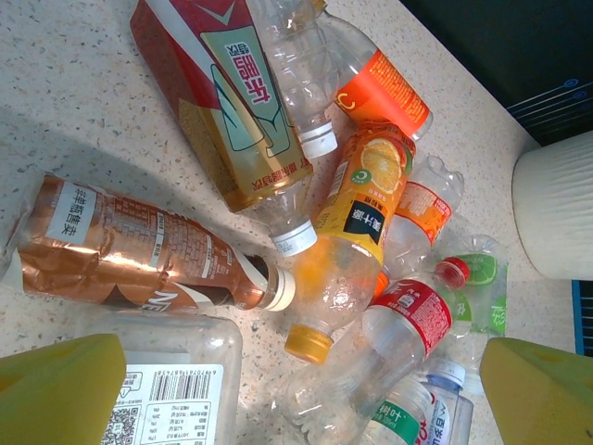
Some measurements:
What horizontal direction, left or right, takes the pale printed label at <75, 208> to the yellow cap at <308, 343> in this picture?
right
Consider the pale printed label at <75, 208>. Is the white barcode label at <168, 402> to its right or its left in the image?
right
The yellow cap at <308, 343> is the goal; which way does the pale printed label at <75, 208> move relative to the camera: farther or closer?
farther
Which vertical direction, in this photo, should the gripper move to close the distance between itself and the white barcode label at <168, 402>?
down
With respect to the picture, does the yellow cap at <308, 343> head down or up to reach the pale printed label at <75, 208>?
up
